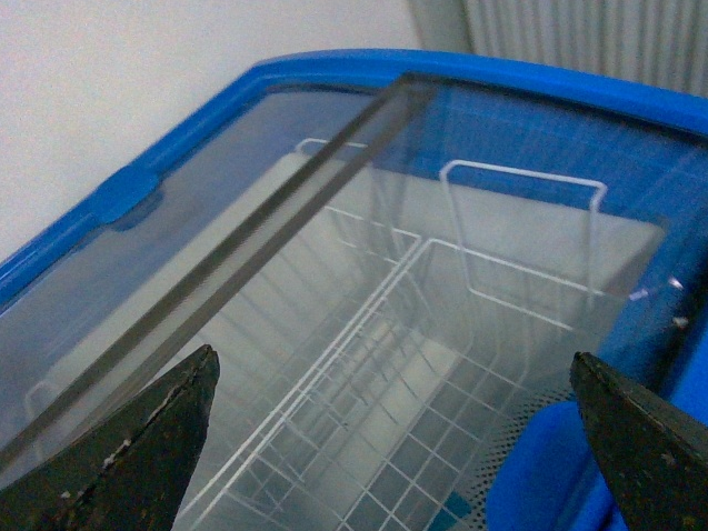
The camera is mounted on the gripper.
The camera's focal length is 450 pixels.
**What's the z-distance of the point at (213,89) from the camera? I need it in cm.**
57 centimetres

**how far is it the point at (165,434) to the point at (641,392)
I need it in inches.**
3 inches

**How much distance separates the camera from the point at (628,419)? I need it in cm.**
8 centimetres

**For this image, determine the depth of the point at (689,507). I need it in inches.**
3 inches

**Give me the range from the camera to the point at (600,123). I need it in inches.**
12 inches

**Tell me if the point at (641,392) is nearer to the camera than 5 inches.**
yes

